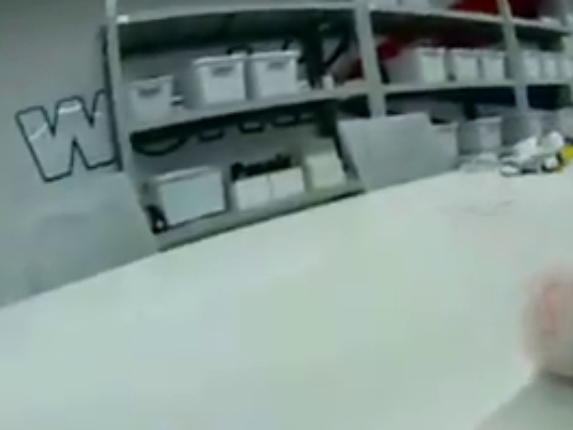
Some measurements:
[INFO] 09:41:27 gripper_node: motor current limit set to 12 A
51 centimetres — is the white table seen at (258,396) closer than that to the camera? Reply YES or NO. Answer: YES
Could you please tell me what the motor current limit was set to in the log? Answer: 12 A
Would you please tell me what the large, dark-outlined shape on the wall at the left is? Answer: It is a letter W.
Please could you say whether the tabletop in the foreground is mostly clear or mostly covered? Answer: Mostly clear.
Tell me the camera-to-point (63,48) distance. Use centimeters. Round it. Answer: Maybe 248 centimetres.
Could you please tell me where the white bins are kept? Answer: The white bins are on the shelves against the wall.
